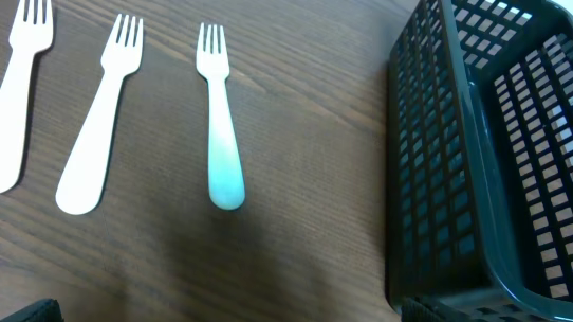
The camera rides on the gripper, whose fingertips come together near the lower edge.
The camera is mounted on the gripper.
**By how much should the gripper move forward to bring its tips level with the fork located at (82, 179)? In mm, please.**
108 mm in the pointing direction.

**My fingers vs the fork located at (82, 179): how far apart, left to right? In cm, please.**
8.9 cm to the left.

